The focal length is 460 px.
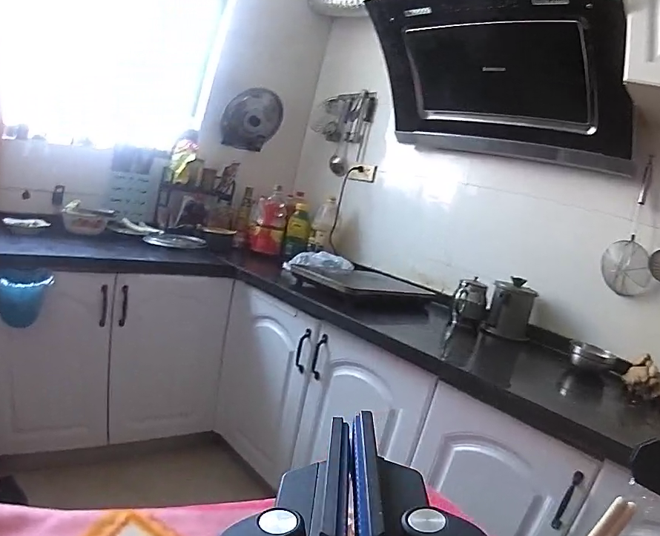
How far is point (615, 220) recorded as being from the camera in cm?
113.6

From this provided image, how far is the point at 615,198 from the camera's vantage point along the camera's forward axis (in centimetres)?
113.9

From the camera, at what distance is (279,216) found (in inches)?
71.51

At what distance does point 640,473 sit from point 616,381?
42.51 inches

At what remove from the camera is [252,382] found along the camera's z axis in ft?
4.667

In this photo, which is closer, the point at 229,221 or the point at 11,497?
the point at 11,497

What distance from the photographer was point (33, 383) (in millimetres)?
1106

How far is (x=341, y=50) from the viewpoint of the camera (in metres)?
2.076

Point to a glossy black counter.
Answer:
(529, 372)

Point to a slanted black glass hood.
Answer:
(500, 75)

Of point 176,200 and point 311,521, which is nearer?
point 311,521

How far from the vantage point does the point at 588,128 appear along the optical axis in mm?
1106

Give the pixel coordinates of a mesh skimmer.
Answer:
[627,268]

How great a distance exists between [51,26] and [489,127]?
5.561 ft

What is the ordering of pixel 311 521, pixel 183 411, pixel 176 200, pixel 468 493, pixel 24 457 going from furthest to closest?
1. pixel 176 200
2. pixel 183 411
3. pixel 24 457
4. pixel 468 493
5. pixel 311 521

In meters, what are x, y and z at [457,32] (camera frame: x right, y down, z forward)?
(0.388, -0.754, 1.267)

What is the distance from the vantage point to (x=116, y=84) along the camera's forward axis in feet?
5.381

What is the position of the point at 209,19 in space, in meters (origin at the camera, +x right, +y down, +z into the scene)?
(-0.551, -1.158, 1.837)

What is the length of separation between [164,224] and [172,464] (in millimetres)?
925

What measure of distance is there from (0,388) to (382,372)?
3.545ft
